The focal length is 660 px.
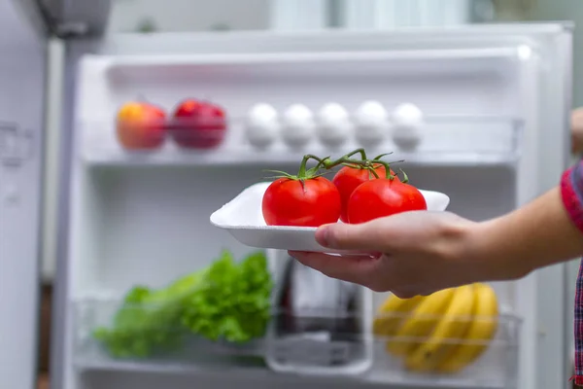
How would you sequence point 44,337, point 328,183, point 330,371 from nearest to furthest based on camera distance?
point 328,183, point 330,371, point 44,337

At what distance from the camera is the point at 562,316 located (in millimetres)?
1243

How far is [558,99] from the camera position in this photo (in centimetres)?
125

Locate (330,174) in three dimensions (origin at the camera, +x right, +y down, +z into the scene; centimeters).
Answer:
(6, -3, 101)

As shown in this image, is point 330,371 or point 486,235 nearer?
point 486,235

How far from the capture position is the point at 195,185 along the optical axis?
55.7 inches

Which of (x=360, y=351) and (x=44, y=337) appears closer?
(x=360, y=351)

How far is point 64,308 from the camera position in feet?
4.38

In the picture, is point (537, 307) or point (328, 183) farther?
point (537, 307)

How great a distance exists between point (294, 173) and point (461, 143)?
0.34 metres

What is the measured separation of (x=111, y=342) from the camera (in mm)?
1301

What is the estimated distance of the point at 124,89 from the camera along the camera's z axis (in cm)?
143

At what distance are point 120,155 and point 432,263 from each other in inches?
34.3

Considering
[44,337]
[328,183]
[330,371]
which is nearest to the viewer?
[328,183]

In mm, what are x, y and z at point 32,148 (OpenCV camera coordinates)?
(-512, -91, 1303)

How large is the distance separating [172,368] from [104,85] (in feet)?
1.96

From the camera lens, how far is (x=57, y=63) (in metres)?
2.16

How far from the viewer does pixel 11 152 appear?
1186 mm

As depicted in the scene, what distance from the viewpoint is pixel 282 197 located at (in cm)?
64

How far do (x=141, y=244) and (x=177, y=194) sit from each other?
0.13 metres

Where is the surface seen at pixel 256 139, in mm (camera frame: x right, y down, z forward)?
(-68, -105, 1262)

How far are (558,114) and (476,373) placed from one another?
51 centimetres

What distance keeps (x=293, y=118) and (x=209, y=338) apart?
457 millimetres
